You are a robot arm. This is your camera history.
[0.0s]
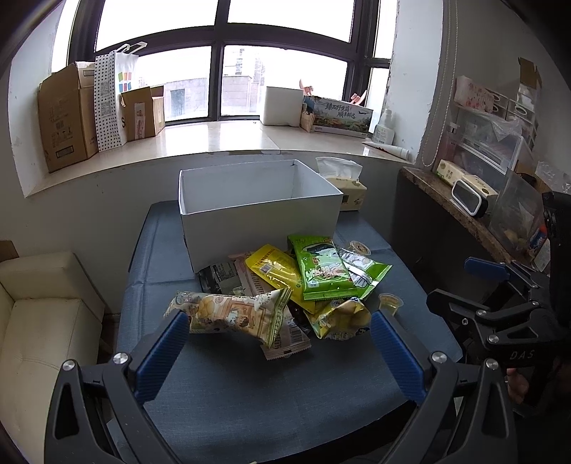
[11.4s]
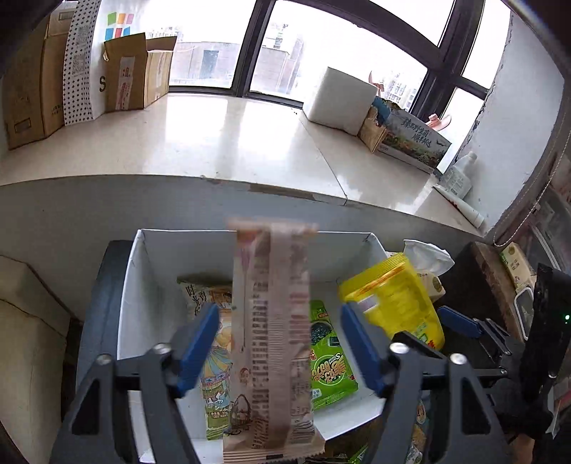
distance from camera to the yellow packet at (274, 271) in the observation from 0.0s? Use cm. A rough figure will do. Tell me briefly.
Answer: About 31 centimeters.
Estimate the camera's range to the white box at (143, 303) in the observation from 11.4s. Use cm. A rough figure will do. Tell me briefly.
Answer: It's roughly 19 centimeters from the lens.
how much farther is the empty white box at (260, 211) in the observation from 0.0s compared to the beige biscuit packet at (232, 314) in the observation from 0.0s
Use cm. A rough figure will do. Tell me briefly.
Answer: 11 centimeters more distance.
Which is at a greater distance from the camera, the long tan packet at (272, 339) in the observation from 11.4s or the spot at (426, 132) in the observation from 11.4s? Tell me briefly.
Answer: That's the spot at (426, 132) in the observation from 11.4s.
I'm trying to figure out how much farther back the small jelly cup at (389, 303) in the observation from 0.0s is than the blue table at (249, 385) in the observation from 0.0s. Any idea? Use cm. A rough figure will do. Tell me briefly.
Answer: The small jelly cup at (389, 303) in the observation from 0.0s is 9 centimeters farther back.
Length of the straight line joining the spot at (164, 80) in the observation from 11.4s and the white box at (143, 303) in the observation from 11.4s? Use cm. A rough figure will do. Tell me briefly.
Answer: Roughly 65 centimeters.
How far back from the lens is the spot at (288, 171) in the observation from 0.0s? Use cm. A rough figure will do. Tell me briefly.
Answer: Close to 54 centimeters.
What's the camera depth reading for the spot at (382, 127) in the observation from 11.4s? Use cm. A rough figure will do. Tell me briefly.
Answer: Close to 48 centimeters.
